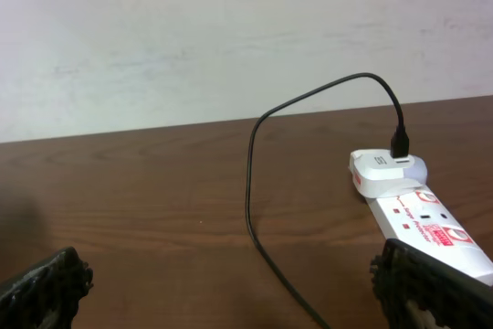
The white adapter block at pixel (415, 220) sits 10.5 in from the gripper's fingertips.
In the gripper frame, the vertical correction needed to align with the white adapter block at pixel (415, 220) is 3.9 in down.
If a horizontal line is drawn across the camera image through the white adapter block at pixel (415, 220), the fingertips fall below it.
